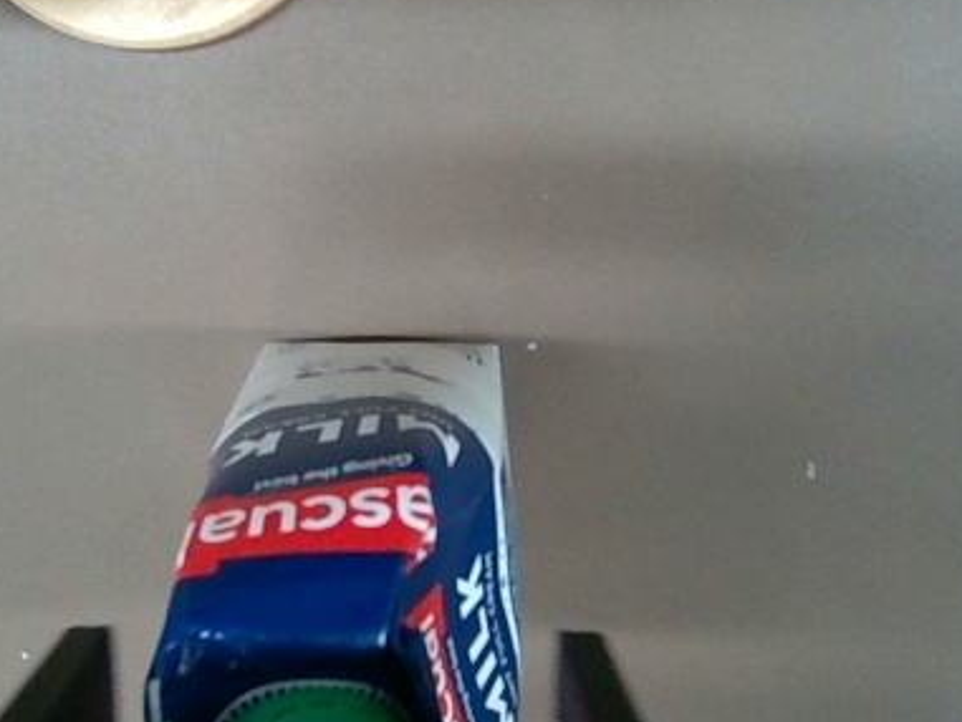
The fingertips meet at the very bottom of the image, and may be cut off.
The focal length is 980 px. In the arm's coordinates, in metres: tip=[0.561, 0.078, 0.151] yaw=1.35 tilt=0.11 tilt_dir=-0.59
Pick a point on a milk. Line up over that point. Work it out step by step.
Milk: at (349, 551)
Going straight down, the gripper lands at: (333, 706)
Error right in the picture ≈ 0.006 m
Error up in the picture ≈ 0.034 m
Picture right, in the arm's axes = (cos(yaw), sin(yaw)) = (cos(1.35), sin(1.35)) = (0.219, 0.976)
Picture up, in the arm's axes = (-sin(yaw), cos(yaw)) = (-0.976, 0.219)
Move = error right × picture right + error up × picture up = 0.006 × (0.219, 0.976) + 0.034 × (-0.976, 0.219) = (-0.032, 0.013) m
New position = tip + move = (0.561, 0.078) + (-0.032, 0.013) = (0.529, 0.091) m
Length of the move = √((-0.032)² + 0.013²) = 0.035 m
Lined up already (within 0.02 m)? 0.035 ≥ 0.02, so no
